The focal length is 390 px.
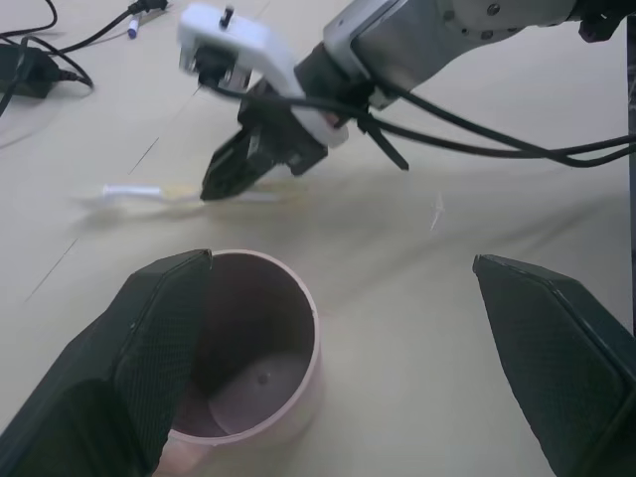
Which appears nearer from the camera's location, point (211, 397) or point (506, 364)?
point (506, 364)

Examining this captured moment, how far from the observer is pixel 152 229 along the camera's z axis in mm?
330

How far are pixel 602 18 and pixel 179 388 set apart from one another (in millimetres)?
276

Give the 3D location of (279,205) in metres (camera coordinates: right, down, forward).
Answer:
(-0.031, -0.030, 0.326)

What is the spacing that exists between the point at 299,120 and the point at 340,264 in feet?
0.357

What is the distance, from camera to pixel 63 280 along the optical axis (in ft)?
1.038

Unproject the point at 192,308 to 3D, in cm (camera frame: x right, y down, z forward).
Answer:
(-2.7, 1.4, 8.5)

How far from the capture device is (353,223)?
31.0 cm

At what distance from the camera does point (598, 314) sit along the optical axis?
68mm

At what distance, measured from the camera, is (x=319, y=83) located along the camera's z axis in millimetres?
238

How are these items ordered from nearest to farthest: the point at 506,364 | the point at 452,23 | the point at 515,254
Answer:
the point at 506,364
the point at 452,23
the point at 515,254

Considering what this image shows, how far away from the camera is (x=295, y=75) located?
0.238m

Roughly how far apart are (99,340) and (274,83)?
0.203 metres

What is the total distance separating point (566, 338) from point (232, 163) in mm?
250

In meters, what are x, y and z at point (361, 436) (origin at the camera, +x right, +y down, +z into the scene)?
(0.026, 0.116, 0.232)

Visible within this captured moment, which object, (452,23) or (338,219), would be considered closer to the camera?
(452,23)

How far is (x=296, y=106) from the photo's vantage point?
23.8 cm

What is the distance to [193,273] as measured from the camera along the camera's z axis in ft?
0.284

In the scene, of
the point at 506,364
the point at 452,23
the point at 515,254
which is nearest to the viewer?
the point at 506,364

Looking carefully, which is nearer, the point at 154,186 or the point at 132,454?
the point at 132,454

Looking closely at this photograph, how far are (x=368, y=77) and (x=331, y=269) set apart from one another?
0.135 m

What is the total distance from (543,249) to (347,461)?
200 mm

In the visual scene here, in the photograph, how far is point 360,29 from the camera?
217 mm
